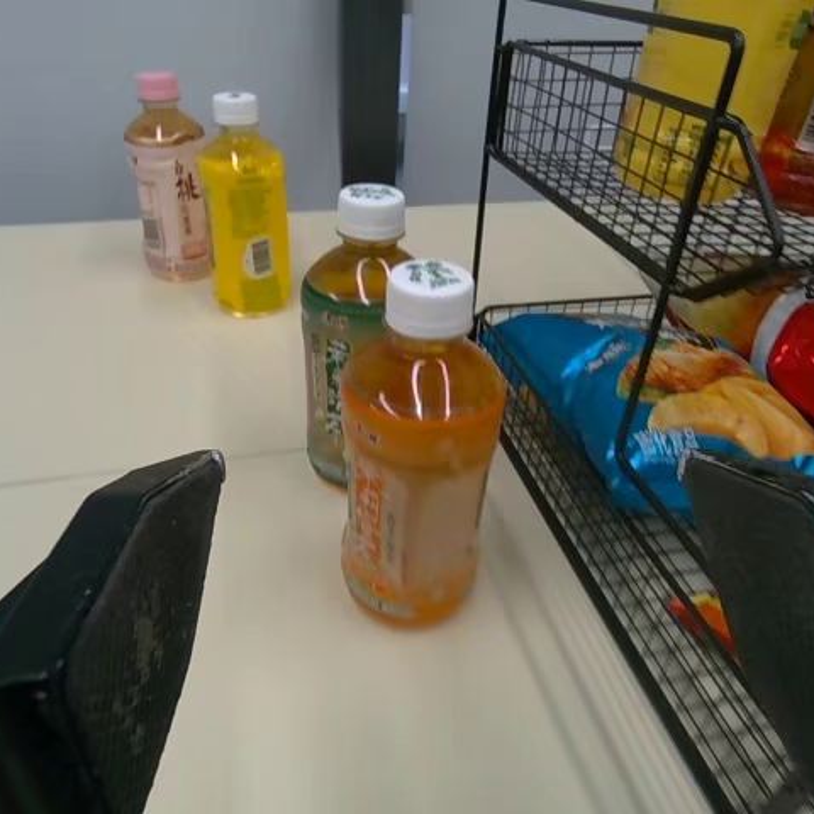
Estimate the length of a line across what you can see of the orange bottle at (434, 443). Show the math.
Physical size ≈ 5.5 cm
Edges: (344, 442), (495, 444)
Size in pixels = sqrt((495 - 344)^2 + (444 - 442)^2) = 151 px
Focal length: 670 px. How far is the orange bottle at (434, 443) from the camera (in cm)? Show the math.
Distance = focal length * physical size / size in pixels = 670 * 5.5 / 151 = 24.4 cm
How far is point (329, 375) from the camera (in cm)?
31.7
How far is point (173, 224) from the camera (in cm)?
52.1
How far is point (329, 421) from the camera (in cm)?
33.1
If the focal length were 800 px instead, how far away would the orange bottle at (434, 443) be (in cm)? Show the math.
Distance = focal length * physical size / size in pixels = 800 * 5.5 / 151 = 29.1 cm
